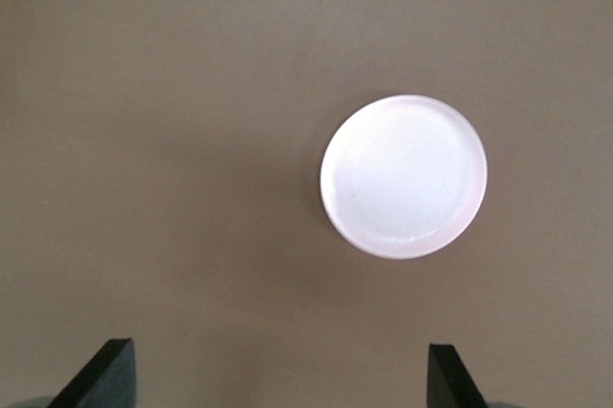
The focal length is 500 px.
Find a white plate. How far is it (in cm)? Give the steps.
Location: (406, 164)
Opposite edges: (321, 176), (486, 176)
Span in pixels = 486 - 321 = 165 px
Physical span ≈ 18.5 cm
Depth = focal length × physical span / span in pixels = 500 × 18.5 / 165 = 56.1 cm
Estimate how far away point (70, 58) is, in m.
0.536
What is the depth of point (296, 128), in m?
0.557
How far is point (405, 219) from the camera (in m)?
0.575
